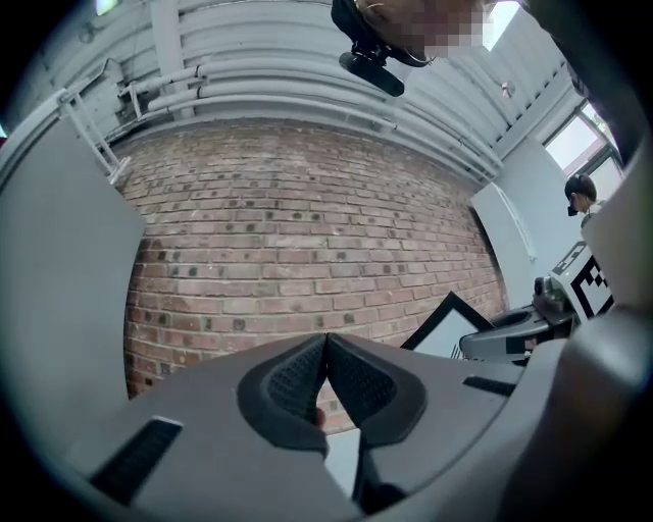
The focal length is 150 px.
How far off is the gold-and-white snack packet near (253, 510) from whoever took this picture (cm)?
can't see any gold-and-white snack packet

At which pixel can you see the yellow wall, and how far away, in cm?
no yellow wall in view

